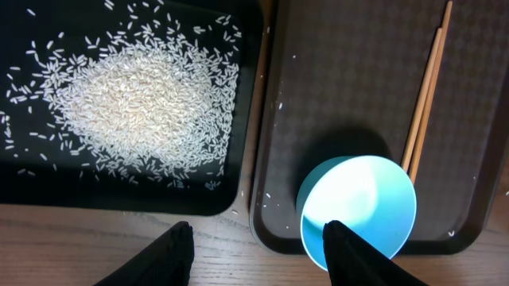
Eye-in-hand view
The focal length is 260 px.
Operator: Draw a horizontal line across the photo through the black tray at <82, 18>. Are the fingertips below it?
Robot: yes
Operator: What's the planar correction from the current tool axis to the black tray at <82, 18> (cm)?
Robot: 14.1 cm left and 7.2 cm up
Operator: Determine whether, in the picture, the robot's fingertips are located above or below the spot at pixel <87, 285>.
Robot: above
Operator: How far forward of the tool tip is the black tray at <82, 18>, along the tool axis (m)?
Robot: 0.161 m
